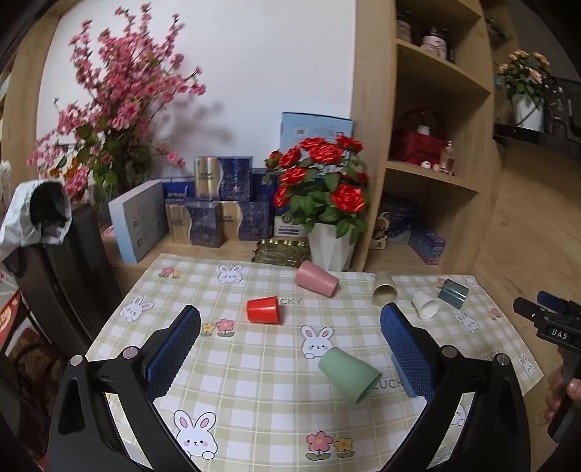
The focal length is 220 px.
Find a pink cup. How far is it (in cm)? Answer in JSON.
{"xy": [316, 279], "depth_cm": 56.7}
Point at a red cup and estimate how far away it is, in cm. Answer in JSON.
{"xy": [263, 310], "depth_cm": 45.4}
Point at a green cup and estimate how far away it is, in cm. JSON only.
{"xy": [349, 373], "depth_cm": 31.4}
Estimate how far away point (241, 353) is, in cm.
40.1
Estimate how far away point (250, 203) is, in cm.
80.1
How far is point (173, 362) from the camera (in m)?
0.075
